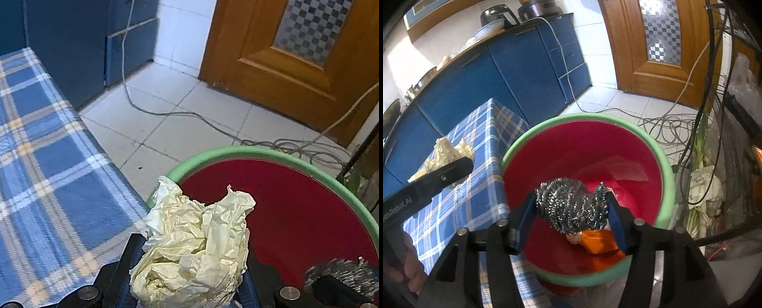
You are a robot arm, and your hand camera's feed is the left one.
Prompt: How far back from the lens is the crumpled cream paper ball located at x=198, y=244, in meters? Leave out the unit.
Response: 0.100

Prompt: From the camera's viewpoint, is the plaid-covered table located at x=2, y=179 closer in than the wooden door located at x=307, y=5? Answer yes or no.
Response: Yes

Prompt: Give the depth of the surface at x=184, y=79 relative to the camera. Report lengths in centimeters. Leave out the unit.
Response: 136.8

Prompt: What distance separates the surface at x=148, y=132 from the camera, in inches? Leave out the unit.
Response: 41.7

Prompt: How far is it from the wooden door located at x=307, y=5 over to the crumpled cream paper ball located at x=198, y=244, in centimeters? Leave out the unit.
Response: 115.5

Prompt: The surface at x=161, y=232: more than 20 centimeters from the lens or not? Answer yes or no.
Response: No

